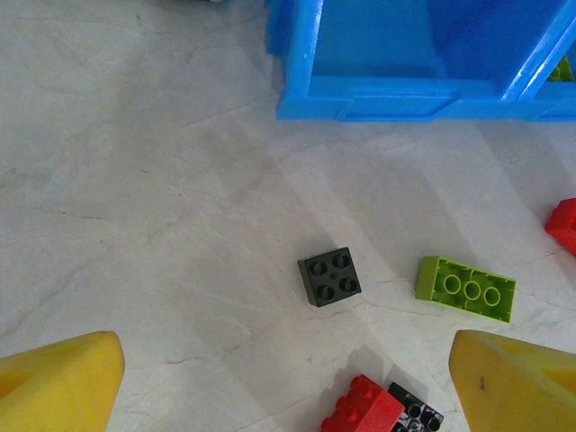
[request] With image x growing to the right, if the target is the loose lime and the gripper is at the black cube at (329, 276), is the error (target x minus gripper x) positive or negative?
1) positive 2) negative
[reply] 1) positive
[request] If something struck the loose lime on its left as seen in the photo, would the loose lime move toward the edge or the middle of the frame?
1) the edge 2) the middle
[reply] 1) the edge
